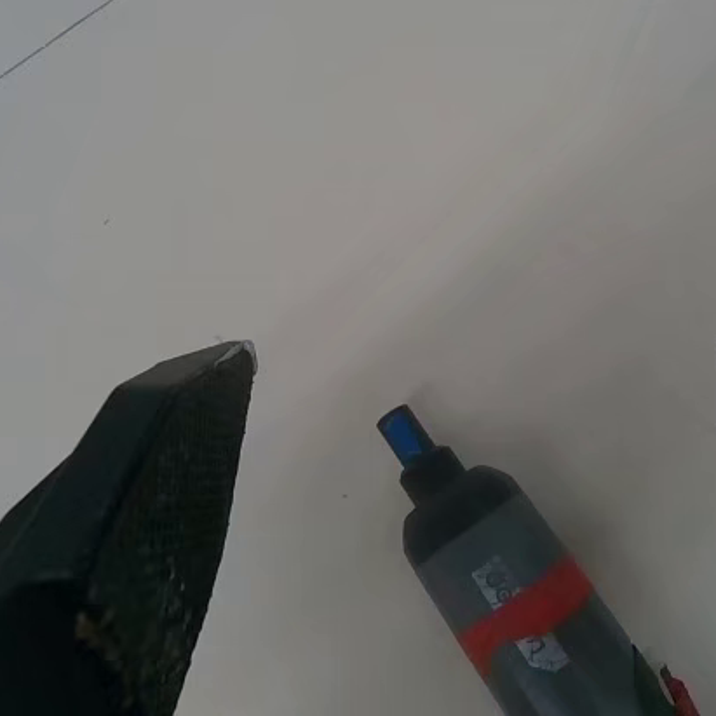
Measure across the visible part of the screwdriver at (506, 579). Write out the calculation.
Real span ≈ 3.1 cm
Edges: (445, 622), (561, 542)
Span in pixels = sqrt((561 - 445)^2 + (622 - 542)^2) = 141 px
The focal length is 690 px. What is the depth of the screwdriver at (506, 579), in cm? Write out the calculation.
Depth = focal length * real span / span in pixels = 690 * 3.1 / 141 = 15.2 cm
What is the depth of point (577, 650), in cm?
14.1
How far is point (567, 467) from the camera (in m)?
0.173
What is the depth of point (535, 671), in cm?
14.1
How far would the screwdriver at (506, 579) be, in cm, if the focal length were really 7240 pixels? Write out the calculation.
Depth = focal length * real span / span in pixels = 7240 * 3.1 / 141 = 159.2 cm
